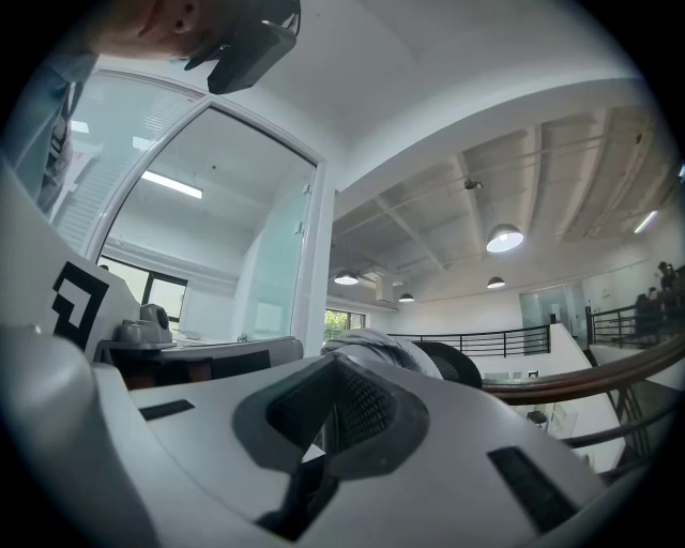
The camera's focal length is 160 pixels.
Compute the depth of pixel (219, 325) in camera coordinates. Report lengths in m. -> About 2.715 m.
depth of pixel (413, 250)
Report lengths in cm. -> Roughly 433.4 cm.
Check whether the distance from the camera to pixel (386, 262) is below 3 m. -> No.
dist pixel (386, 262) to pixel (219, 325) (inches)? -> 184.1 in or so.
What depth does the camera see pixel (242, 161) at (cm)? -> The depth is 194.4 cm.
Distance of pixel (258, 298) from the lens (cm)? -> Approximately 117.8 cm.
